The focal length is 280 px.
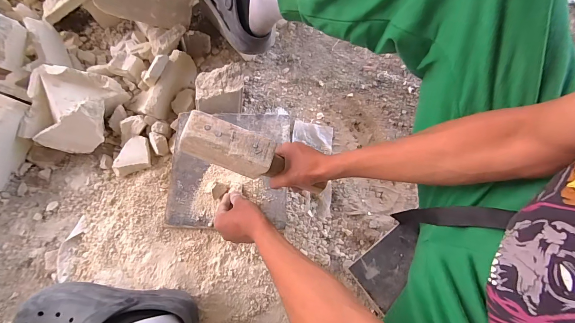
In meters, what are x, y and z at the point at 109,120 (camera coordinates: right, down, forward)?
(-0.417, -0.095, 0.666)

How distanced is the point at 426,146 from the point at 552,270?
171 millimetres

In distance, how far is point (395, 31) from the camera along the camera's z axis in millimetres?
399

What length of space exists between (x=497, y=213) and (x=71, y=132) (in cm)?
76.2

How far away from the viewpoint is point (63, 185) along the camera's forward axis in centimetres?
63.1

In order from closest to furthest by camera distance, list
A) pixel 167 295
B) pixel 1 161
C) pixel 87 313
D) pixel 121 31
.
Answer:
pixel 87 313
pixel 167 295
pixel 1 161
pixel 121 31

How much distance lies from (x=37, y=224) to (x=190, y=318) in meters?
0.415

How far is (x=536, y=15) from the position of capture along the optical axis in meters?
0.300

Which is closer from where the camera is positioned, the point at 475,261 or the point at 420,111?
the point at 475,261

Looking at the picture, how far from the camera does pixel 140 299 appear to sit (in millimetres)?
453

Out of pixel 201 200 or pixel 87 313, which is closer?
pixel 87 313

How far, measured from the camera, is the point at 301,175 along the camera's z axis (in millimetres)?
450

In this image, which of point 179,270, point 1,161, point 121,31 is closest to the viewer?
point 179,270

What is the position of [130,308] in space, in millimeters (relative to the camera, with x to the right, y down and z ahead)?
(-237, 224, 431)

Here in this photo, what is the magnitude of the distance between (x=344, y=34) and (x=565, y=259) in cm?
41.1

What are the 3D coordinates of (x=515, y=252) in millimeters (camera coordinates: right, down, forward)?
(211, 85, 264)

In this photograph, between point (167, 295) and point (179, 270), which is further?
point (179, 270)

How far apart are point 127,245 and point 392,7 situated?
614 mm

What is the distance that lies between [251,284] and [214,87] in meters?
0.420

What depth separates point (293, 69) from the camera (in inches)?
29.50

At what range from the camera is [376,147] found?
1.320ft

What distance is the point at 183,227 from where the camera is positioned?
56.7cm

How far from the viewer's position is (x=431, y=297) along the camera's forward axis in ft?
1.099
